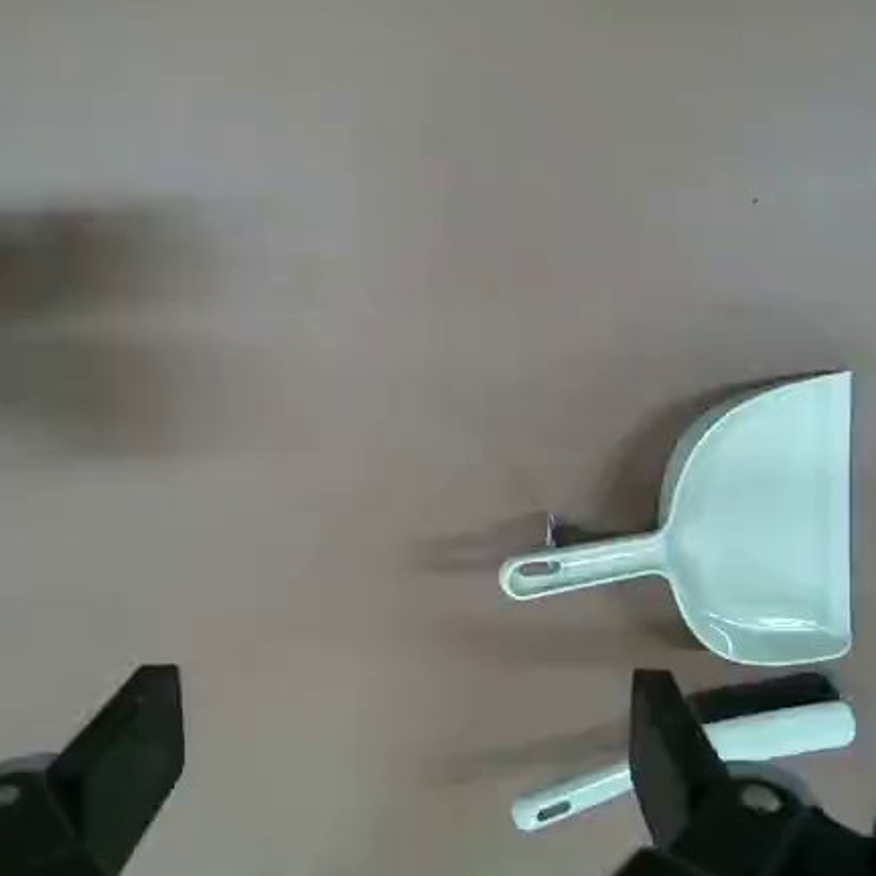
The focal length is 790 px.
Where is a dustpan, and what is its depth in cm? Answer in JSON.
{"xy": [749, 546], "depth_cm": 63.9}
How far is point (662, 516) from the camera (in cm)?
61.9
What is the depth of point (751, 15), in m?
0.565
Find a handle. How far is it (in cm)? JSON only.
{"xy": [582, 566], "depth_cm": 58.8}
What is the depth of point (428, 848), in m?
0.688
